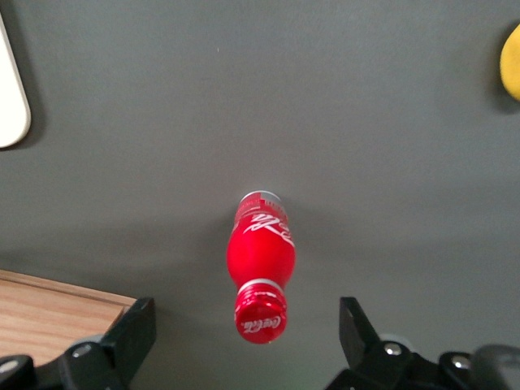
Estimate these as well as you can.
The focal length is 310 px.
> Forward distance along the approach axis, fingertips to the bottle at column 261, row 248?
1.8 in
